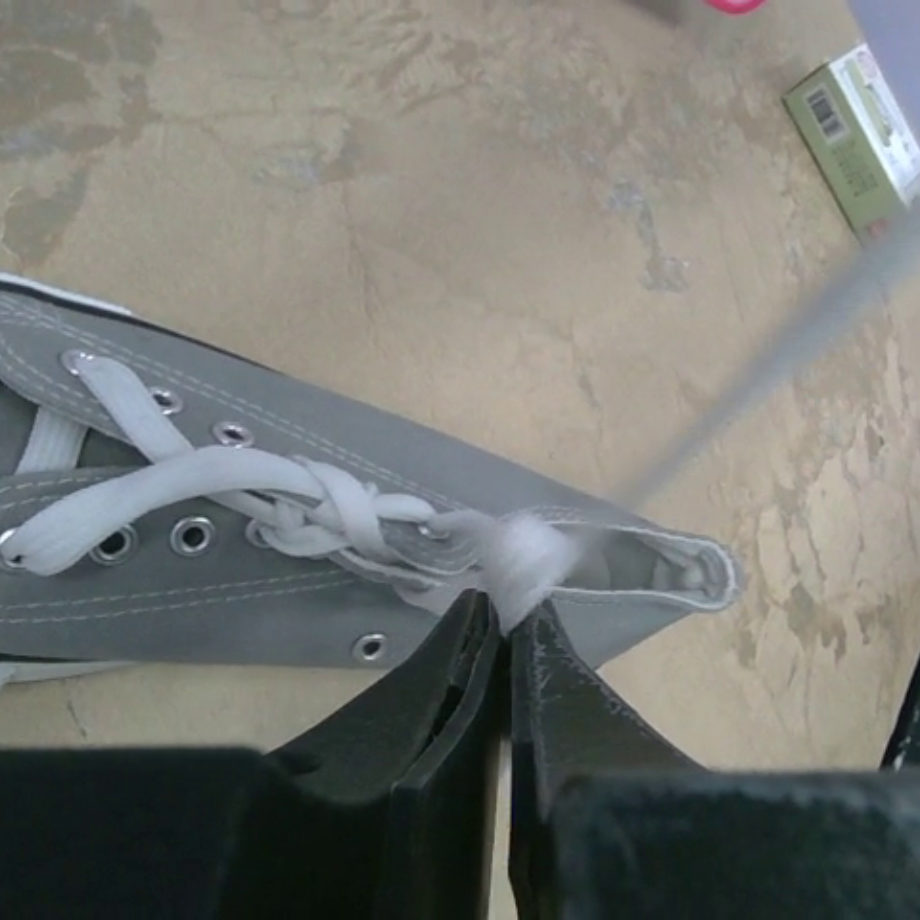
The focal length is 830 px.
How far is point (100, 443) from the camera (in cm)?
16.8
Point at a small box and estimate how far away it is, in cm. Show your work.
Position in the image: (840, 104)
Endpoints: (822, 68), (900, 213)
Size in the image = sqrt((900 - 822)^2 + (213 - 68)^2) = 165 px
Physical size ≈ 9.4 cm
Depth = focal length * physical size / size in the image = 830 * 9.4 / 165 = 47.3 cm
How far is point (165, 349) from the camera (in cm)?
18.7
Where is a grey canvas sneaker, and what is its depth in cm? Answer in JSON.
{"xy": [45, 497], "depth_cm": 15.8}
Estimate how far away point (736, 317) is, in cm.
40.3
